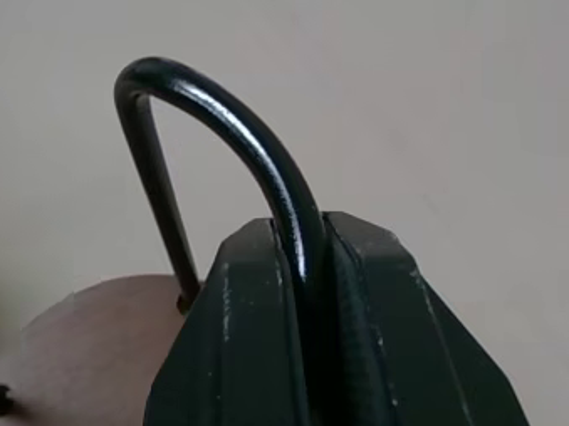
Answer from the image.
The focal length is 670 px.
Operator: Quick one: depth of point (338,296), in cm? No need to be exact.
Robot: 8
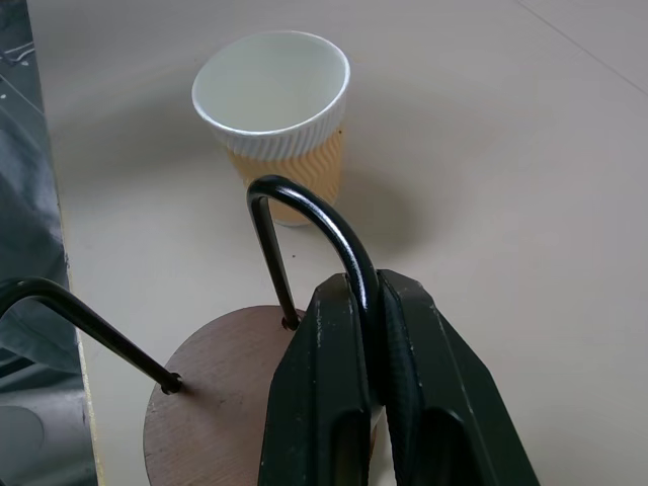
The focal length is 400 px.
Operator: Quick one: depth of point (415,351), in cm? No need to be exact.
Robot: 6
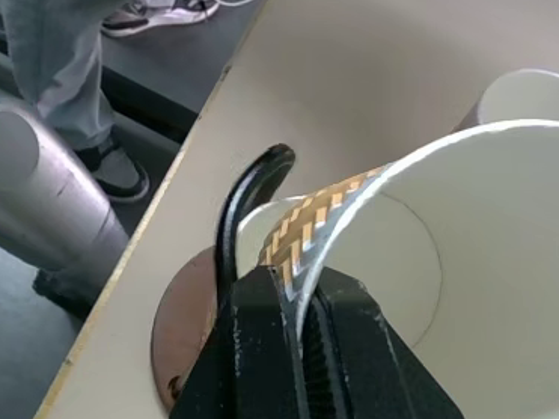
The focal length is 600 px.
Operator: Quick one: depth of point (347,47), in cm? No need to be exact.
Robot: 36
